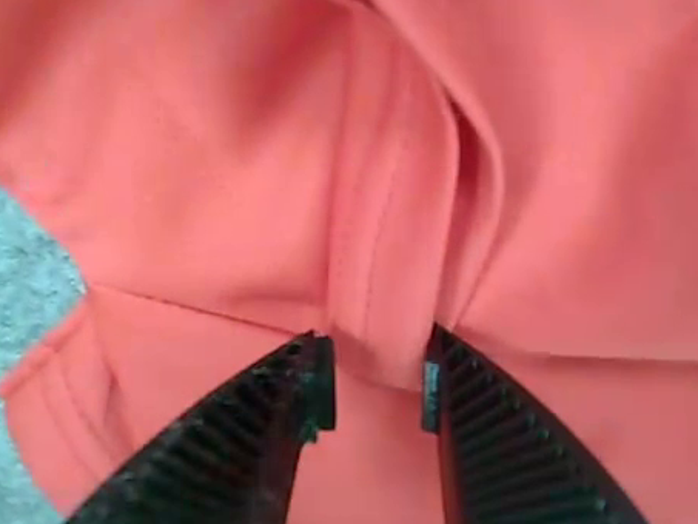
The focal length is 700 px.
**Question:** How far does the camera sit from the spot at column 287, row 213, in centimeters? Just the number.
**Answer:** 12.2

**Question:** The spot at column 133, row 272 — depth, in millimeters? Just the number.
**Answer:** 127

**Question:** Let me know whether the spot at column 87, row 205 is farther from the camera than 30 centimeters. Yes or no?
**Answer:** No

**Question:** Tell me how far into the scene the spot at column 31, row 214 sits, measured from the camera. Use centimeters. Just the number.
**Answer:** 12.3

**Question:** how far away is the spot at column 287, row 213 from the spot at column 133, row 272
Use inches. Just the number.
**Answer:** 1.2

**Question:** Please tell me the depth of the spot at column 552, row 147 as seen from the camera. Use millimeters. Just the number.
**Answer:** 118

